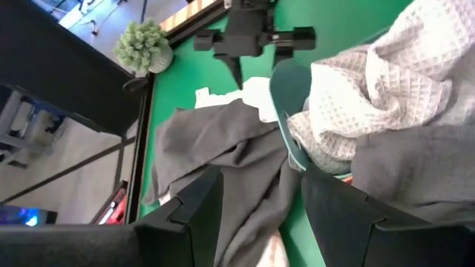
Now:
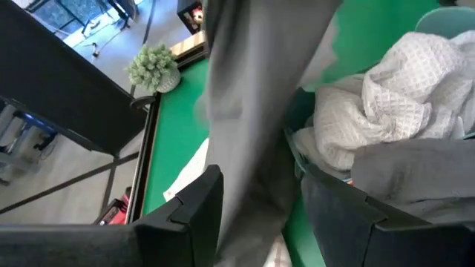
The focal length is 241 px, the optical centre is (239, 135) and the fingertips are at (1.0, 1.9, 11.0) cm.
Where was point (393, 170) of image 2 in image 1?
[401, 164]
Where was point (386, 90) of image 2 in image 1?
[395, 66]
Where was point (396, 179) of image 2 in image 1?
[404, 176]
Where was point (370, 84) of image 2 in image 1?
[376, 60]
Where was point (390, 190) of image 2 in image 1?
[397, 188]
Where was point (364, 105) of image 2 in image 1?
[368, 86]
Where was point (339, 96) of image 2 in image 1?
[338, 75]
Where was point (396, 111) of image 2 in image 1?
[407, 92]
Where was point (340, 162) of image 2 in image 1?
[339, 152]
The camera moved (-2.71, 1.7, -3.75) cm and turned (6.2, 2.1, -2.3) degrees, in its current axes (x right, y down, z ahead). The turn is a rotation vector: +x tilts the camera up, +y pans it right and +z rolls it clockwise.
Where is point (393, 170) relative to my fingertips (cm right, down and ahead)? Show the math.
In image 1: (401, 164)
Lens distortion: small
With the camera's turn undone = (401, 164) rotated by (-6.2, -2.1, 2.3) degrees = (390, 196)
Disparity in y = 196 - 170 = 26 px
Pixels from centre = 196 - 135 = 61 px
Depth = (focal length * move down - pixels from centre * move ahead) / disparity = (241 * 1.7 - 61 * (-3.75)) / 26 = (409.7 - (-228.75)) / 26 = 638.45 / 26 = 24.6 cm
Right of the camera ≈ 15.9 cm
Down from the camera ≈ 3.5 cm
From the fingertips = (right, down, depth) - fingertips = (15.9, 3.5, 24.6) - (1.0, 1.9, 11.0) = (14.9, 1.6, 13.6) cm
Between the fingers? no
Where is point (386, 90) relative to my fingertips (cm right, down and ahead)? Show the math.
In image 1: (395, 66)
Lens distortion: small, but the point shifts too little to triangulate reliably
Estimated depth ≈ 25.1 cm
Right of the camera ≈ 15.5 cm
Down from the camera ≈ -4.8 cm
From the fingertips = (right, down, depth) - fingertips = (15.5, -4.8, 25.1) - (1.0, 1.9, 11.0) = (14.5, -6.7, 14.1) cm
Between the fingers? no
